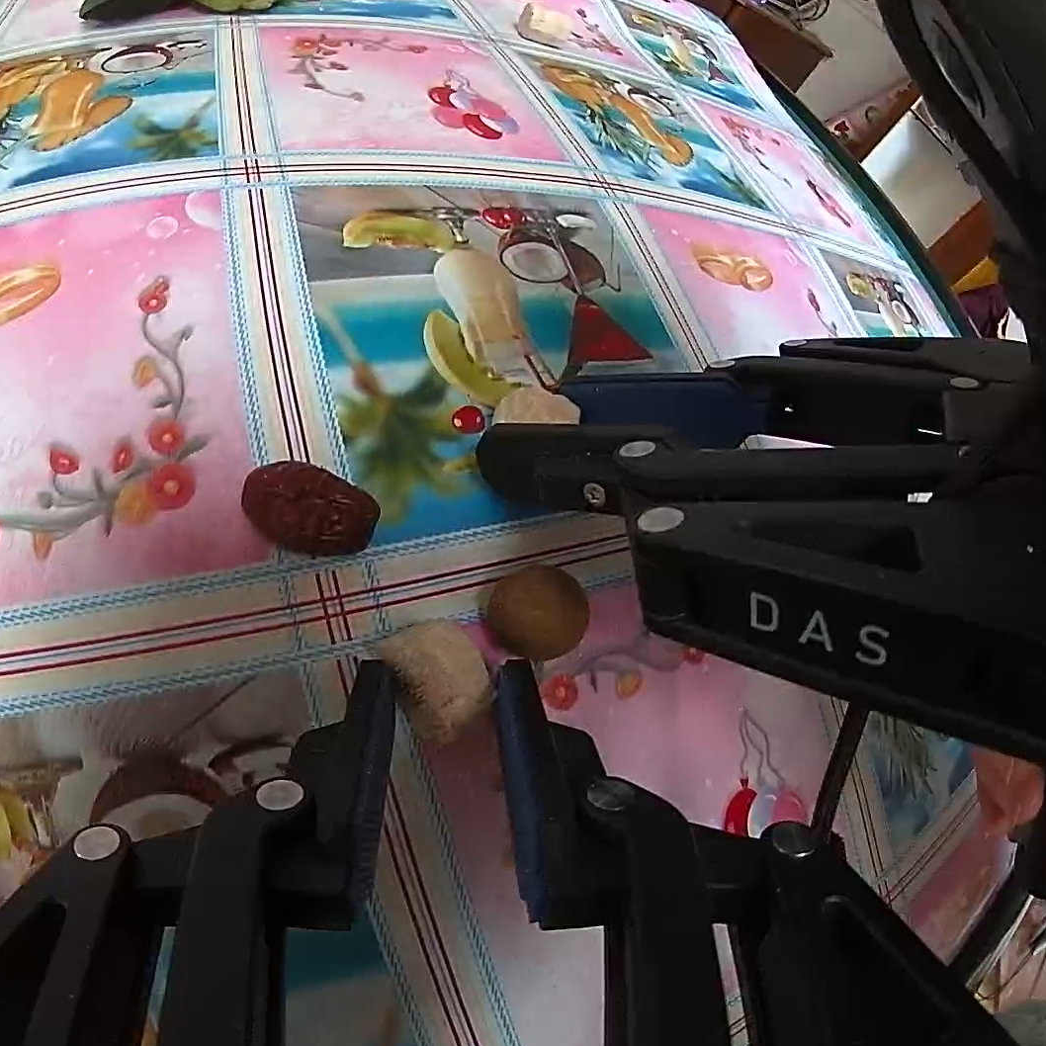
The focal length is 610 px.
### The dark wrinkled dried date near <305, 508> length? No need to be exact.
It measures roughly 3 cm.

